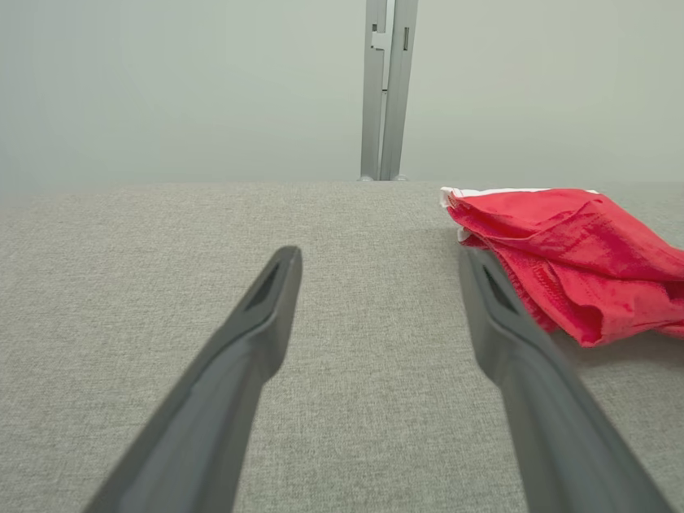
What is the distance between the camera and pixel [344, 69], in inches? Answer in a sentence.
In this image, the depth of pixel [344, 69] is roughly 25.5 inches.
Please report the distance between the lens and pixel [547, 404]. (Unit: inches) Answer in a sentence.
Pixel [547, 404] sits 2.7 inches from the camera.
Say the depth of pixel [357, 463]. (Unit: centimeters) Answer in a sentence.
The range from the camera to pixel [357, 463] is 18.6 centimeters.
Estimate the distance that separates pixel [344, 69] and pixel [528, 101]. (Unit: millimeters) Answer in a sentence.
Going straight from pixel [344, 69] to pixel [528, 101] covers 342 millimeters.
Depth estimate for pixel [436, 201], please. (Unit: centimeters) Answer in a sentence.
The camera sees pixel [436, 201] at a depth of 39.2 centimeters.
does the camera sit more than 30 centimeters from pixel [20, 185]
yes
